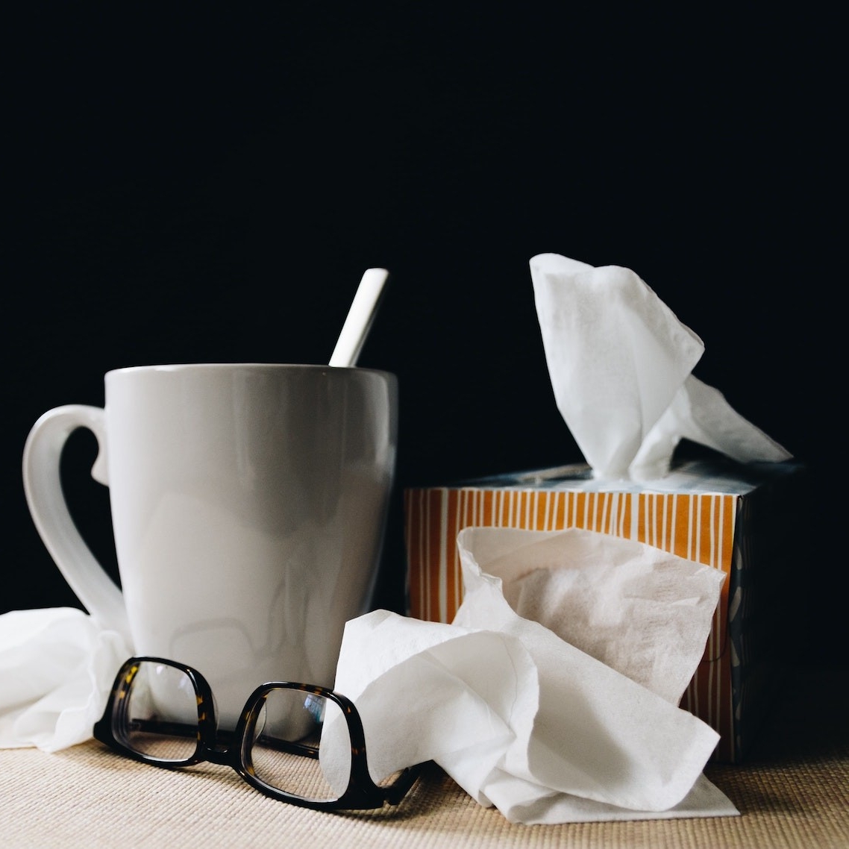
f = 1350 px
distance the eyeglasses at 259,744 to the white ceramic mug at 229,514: 0.079 m
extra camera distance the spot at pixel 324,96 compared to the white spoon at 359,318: 0.086 m
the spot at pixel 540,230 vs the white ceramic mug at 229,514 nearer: the white ceramic mug at 229,514
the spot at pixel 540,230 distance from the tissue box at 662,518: 0.185 m
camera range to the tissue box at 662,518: 0.466 m
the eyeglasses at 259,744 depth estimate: 0.459 m
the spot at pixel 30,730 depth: 0.491 m
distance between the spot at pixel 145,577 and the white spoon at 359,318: 0.127 m
